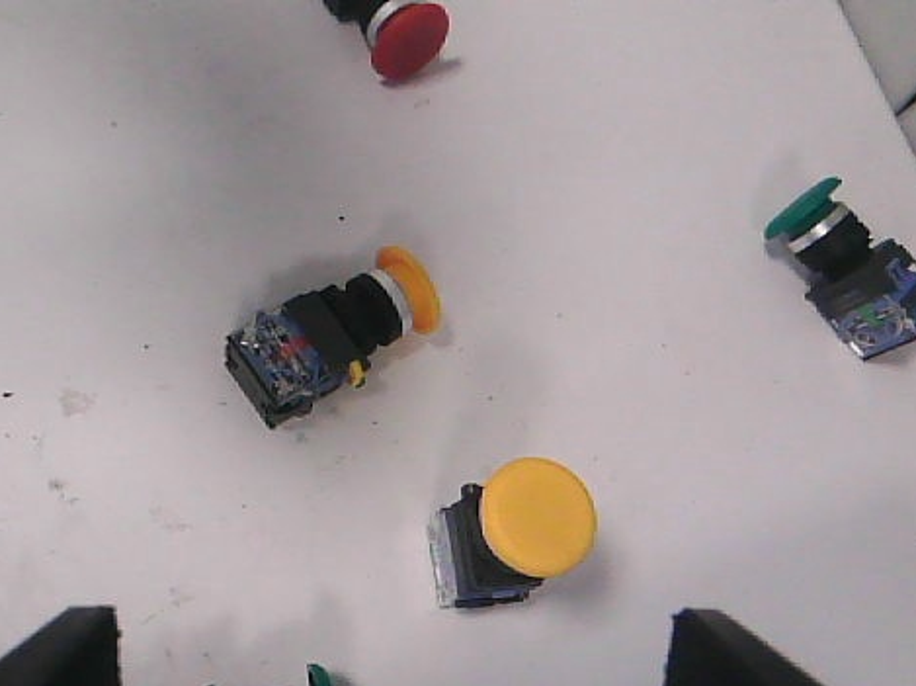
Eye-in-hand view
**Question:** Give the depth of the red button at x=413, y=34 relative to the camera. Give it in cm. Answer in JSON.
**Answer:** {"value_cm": 40.2}

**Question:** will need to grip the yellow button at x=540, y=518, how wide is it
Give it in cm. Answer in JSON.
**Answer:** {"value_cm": 3.7}

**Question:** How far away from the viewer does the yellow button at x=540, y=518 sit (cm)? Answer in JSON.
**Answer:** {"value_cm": 29.8}

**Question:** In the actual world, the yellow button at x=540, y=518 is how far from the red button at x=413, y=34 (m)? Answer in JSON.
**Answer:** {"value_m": 0.223}

